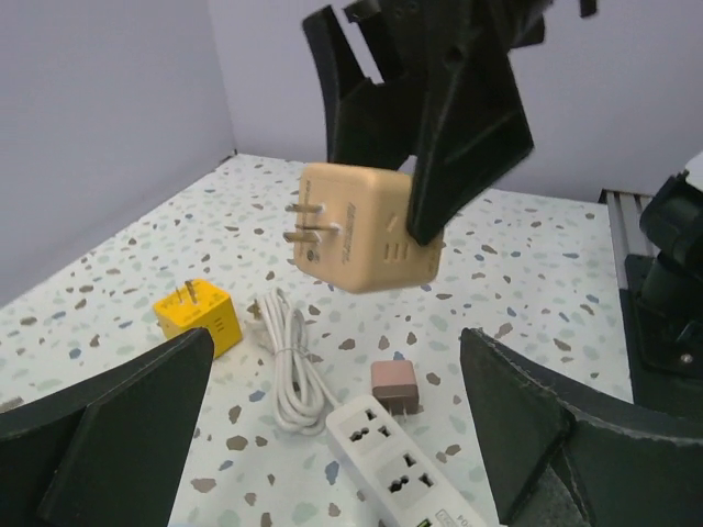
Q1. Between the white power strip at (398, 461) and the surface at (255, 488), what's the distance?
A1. approximately 11.8 cm

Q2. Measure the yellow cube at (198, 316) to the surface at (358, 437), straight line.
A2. approximately 19.2 cm

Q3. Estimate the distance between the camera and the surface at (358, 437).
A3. approximately 34.6 cm

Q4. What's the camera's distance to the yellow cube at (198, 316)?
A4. approximately 41.4 cm

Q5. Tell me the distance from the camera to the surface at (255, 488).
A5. approximately 34.0 cm

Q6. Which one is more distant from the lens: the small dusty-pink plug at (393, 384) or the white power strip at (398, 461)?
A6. the small dusty-pink plug

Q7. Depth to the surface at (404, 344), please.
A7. approximately 45.9 cm

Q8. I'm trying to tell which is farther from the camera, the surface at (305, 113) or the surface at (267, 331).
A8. the surface at (305, 113)

